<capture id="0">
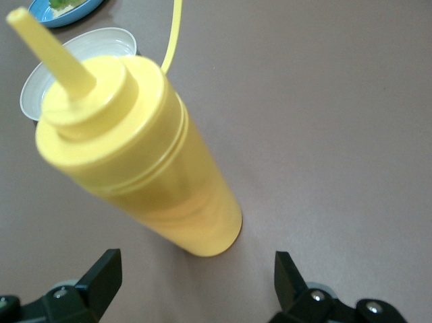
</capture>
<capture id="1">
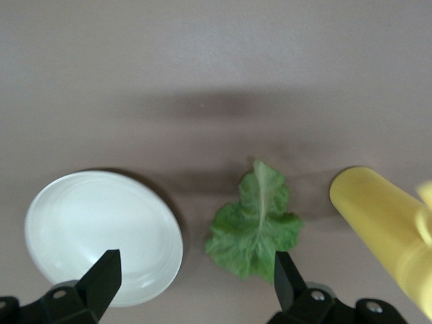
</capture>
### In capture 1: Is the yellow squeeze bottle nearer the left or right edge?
Right.

